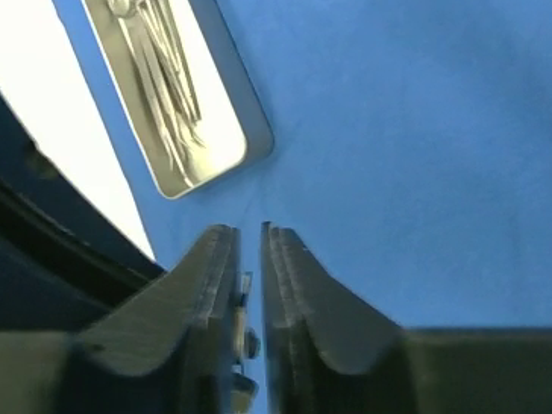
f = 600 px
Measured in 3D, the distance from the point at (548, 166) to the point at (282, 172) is 6.1 in.
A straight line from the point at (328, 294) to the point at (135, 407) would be 2.1 in long.
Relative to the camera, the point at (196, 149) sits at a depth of 16.5 in.
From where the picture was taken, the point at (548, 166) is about 11.6 in away.
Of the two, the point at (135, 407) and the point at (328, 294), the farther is the point at (328, 294).
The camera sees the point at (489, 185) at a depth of 12.3 in.
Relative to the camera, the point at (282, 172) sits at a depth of 15.1 in.
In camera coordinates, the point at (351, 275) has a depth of 14.6 in.
